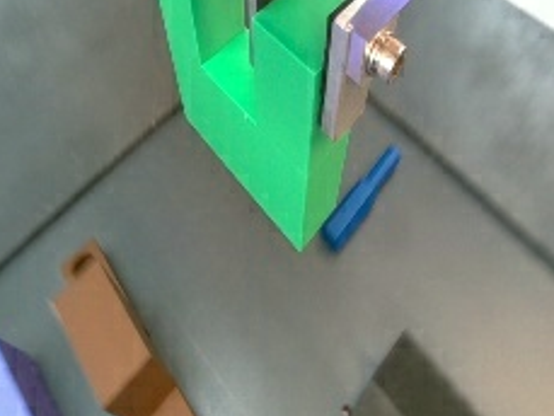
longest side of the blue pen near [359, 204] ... 10.4 centimetres
